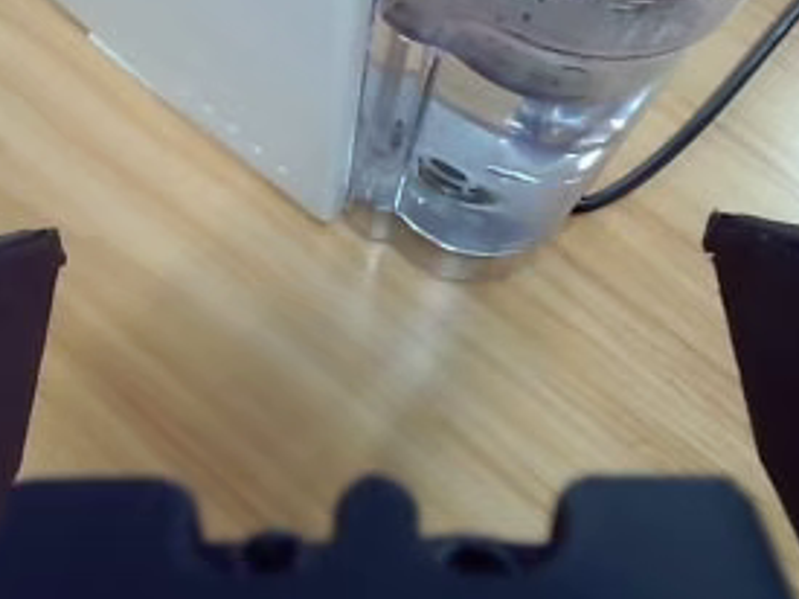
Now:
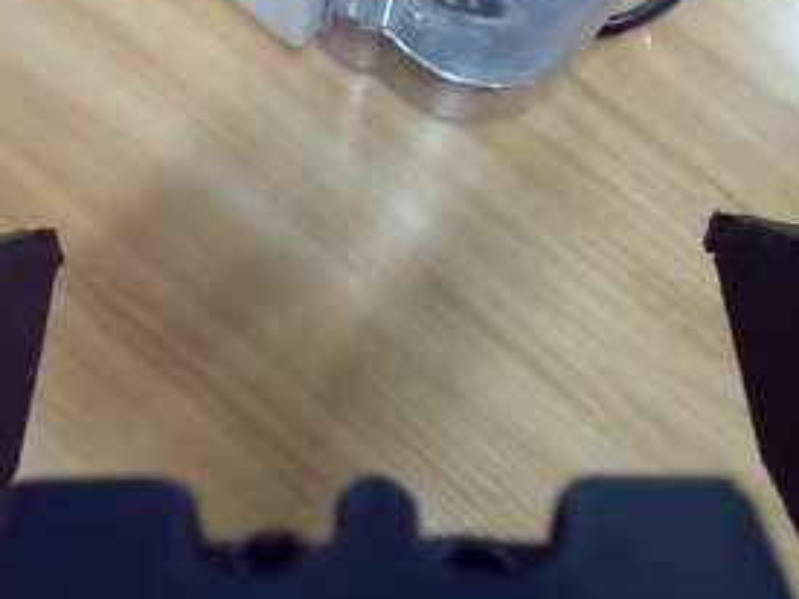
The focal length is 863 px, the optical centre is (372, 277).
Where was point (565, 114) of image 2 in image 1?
[547, 277]
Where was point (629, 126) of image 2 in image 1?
[601, 287]
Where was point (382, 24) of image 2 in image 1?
[394, 206]
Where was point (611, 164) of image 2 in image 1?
[587, 318]
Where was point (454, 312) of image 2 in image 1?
[454, 444]
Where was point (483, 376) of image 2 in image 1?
[479, 500]
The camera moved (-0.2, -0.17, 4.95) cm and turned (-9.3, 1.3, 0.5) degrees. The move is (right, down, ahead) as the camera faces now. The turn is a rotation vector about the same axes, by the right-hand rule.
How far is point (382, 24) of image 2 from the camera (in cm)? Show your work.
In image 1: (394, 206)
Lens distortion: small
Corrected for the turn = (394, 206) rotated by (9.3, -1.3, -0.5) degrees = (373, 62)
Parallax in y = 62 - 24 = 38 px
Pixels from centre = 62 - 277 = -215 px
Depth = (focal length × move down - pixels from centre × move ahead) / parallax = (863 × (-0.17) - (-215) × 4.95) / 38 = (-146.71 - (-1064.25)) / 38 = 917.54 / 38 = 24.1 cm
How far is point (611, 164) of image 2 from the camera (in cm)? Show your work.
In image 1: (587, 318)
Lens distortion: small
Corrected for the turn = (587, 318) rotated by (9.3, -1.3, -0.5) degrees = (567, 176)
Parallax in x = 567 - 611 = -44 px
Pixels from centre = 567 - 372 = 195 px
Depth = (focal length × move right - pixels from centre × move ahead) / parallax = (863 × (-0.2) - 195 × 4.95) / (-44) = (-172.6 - 965.25) / (-44) = -1137.85 / (-44) = 25.9 cm
